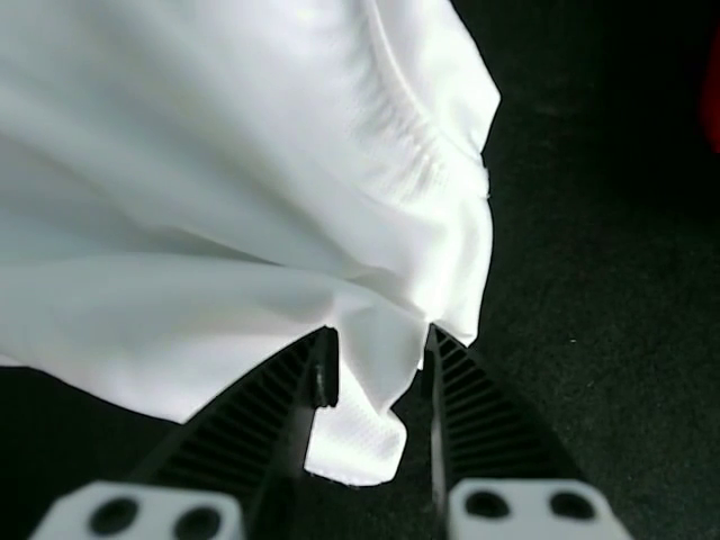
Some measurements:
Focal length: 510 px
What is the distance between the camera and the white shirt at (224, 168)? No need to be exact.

roughly 14 cm

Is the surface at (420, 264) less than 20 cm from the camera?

yes

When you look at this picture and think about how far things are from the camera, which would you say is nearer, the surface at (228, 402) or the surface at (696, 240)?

the surface at (228, 402)

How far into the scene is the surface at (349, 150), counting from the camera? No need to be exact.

roughly 14 cm

